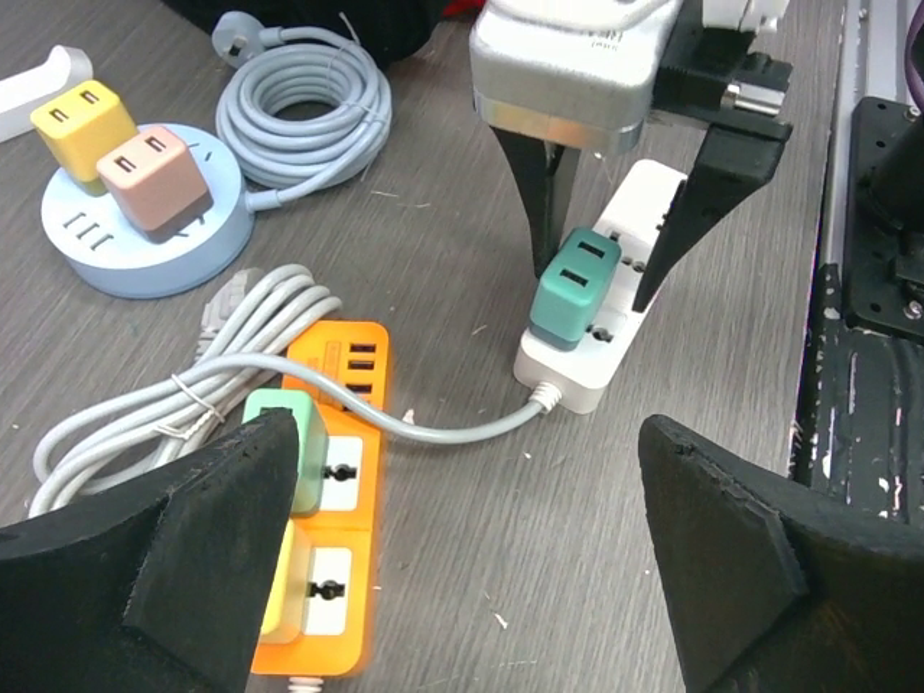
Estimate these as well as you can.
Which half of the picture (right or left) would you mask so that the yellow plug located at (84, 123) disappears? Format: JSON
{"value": "left"}
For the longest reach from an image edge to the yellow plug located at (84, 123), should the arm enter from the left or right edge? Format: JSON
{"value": "right"}
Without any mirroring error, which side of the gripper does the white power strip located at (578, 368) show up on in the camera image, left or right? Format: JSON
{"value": "right"}
